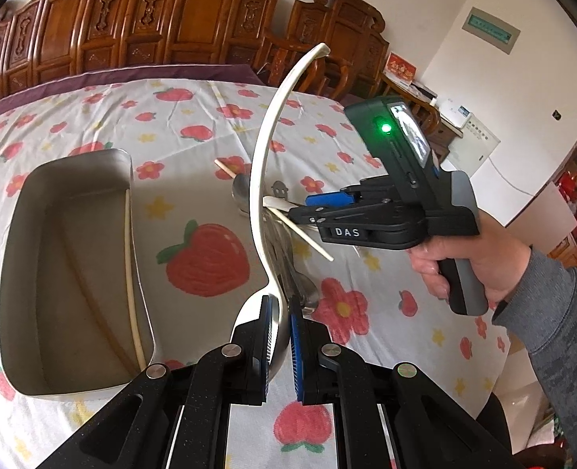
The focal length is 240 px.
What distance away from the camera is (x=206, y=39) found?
81.8 cm

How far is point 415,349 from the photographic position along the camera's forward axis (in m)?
0.229

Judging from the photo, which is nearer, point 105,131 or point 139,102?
point 105,131

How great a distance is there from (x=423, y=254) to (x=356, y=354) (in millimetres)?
137

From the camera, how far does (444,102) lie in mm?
1378

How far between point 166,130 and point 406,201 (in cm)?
33.8

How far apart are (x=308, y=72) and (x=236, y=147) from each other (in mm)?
543

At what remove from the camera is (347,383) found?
0.062 meters

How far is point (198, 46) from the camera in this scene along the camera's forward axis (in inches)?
32.52

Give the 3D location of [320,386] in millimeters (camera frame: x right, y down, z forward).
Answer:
(11, 49, 67)

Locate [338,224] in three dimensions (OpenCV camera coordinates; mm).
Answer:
(37, -7, 178)

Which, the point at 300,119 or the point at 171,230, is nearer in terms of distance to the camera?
the point at 171,230

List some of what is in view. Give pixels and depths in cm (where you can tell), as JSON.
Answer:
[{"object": "steel tray", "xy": [23, 218]}, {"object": "cream spoon", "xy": [259, 194], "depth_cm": 10.1}]

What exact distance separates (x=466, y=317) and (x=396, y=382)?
350mm

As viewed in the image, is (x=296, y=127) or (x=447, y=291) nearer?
(x=447, y=291)

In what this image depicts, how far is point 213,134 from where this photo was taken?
1.119 ft

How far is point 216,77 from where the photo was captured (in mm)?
791

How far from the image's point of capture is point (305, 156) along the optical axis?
15.20 inches
